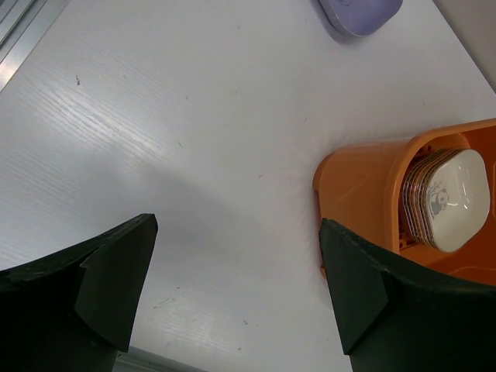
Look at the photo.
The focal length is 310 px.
Operator: Starting at the middle of the photo, does the path to the purple plate at (360, 12) head away from or towards the left border?
A. towards
B. away from
Robot: B
Operator: A hand reaching in from which edge of the photo is less likely to knock the bin at (364, 186), left or right?
A. left
B. right
Robot: A
Operator: Which way should the bin at (364, 186) slide to get closer to the centre of the photo, right or left?
A. left
B. right
Robot: A
